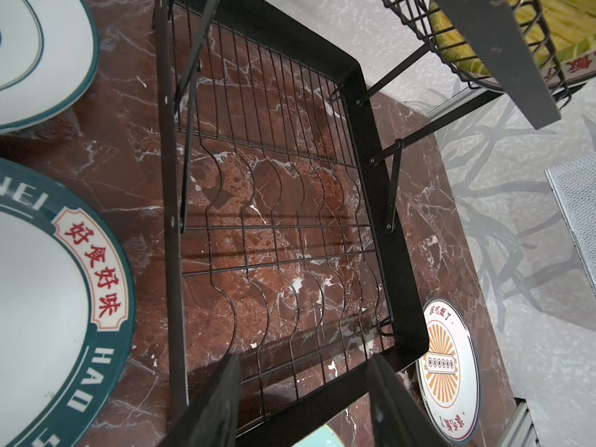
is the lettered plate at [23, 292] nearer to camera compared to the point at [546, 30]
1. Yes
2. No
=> 2
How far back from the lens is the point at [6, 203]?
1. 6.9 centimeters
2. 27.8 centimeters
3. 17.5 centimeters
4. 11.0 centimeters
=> 3
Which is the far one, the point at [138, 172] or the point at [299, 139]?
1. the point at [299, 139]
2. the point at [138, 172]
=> 1
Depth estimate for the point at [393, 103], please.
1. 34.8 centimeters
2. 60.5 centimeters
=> 2
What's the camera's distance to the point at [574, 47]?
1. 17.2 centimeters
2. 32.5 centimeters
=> 1
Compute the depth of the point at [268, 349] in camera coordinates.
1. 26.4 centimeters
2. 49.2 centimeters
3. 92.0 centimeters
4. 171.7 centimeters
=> 1
